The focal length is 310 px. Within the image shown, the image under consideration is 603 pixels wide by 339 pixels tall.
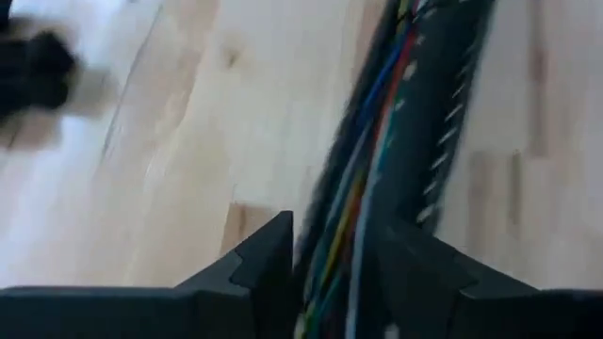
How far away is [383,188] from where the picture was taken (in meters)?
0.173

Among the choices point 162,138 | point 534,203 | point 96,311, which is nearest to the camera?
point 96,311

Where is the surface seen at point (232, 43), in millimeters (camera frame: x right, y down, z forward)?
(-50, -89, 211)

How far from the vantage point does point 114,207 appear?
0.183 meters

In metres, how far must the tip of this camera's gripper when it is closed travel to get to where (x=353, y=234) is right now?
0.062

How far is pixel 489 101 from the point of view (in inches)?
7.34

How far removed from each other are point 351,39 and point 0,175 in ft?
0.806

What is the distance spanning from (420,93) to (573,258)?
0.121 m

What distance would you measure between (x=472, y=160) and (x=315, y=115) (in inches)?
3.81

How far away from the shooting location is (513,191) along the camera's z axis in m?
0.171

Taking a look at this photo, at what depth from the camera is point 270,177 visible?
0.182m

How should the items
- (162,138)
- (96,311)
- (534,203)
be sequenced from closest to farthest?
(96,311), (534,203), (162,138)

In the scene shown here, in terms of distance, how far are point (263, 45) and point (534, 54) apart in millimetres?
176

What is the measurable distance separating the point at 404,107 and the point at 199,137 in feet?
0.423

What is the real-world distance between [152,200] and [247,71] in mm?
102

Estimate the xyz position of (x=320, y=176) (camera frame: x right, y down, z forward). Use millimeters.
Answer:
(10, 3, 180)

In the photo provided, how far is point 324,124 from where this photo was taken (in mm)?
189

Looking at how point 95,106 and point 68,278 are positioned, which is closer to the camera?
point 68,278

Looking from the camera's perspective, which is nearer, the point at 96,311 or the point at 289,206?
the point at 96,311

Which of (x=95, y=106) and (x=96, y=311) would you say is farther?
(x=95, y=106)

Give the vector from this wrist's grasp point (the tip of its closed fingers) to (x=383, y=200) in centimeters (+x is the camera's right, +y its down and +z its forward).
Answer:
(3.5, -0.3, 6.2)

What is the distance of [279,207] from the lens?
17.7 centimetres

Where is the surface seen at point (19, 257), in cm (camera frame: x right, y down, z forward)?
(-16.8, 5.1, 17.8)

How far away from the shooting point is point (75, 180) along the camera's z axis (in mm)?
190

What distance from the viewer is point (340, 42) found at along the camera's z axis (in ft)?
0.672

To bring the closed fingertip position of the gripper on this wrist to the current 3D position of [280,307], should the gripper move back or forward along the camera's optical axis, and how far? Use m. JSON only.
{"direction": "back", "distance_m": 0.028}

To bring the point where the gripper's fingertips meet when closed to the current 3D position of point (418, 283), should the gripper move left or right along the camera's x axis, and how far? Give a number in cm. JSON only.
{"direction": "right", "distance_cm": 1.7}
